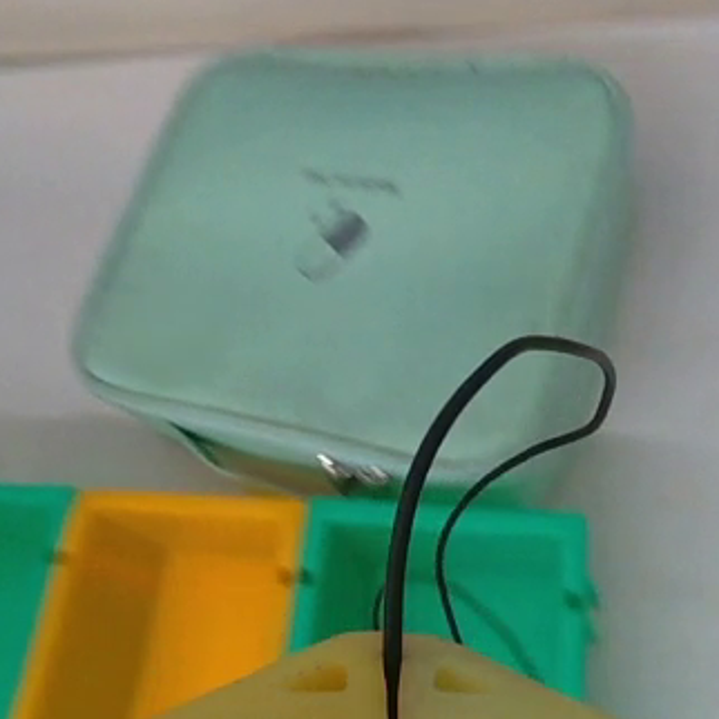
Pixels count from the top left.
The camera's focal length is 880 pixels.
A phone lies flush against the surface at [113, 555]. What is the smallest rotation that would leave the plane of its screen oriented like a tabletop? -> 88°
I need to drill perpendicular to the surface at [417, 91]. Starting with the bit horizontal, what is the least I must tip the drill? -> 86°
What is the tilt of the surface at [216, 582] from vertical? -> 90°
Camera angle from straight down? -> 31°
